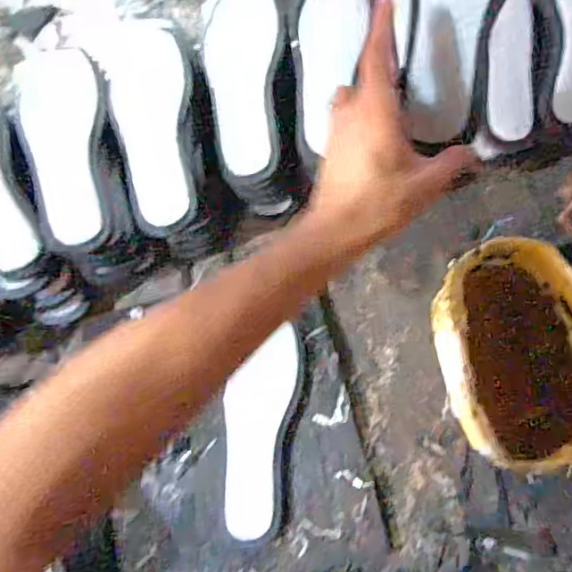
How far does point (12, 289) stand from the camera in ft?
1.909

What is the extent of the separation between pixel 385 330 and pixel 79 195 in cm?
35.0

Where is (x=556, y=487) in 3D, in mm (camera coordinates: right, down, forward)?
(277, 206, 518)

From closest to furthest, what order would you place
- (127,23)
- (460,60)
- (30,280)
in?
1. (460,60)
2. (30,280)
3. (127,23)

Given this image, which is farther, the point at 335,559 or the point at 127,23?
the point at 127,23

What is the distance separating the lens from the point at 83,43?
74.4cm

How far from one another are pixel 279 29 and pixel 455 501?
0.532 metres

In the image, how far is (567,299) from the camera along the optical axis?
0.472 meters

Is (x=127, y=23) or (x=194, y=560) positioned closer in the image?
(x=194, y=560)

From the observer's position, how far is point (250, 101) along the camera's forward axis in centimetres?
56.4

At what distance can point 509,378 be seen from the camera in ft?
1.808

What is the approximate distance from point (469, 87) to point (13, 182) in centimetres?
46.5

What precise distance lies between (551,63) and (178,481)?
0.589 meters

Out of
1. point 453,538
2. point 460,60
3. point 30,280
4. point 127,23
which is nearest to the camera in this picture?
point 460,60

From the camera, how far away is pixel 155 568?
0.571m

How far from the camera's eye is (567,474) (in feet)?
1.691

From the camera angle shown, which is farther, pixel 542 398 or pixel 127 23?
pixel 127 23

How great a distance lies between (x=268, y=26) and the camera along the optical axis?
1.898ft

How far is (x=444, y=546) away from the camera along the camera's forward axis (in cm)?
53.3

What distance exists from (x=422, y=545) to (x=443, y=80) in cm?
44.5

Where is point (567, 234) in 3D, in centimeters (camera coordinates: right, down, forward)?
(30.4, -5.6, 54.5)

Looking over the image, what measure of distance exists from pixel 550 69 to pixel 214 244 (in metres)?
0.401

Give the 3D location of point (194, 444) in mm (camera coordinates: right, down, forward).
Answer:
(-94, 168, 579)
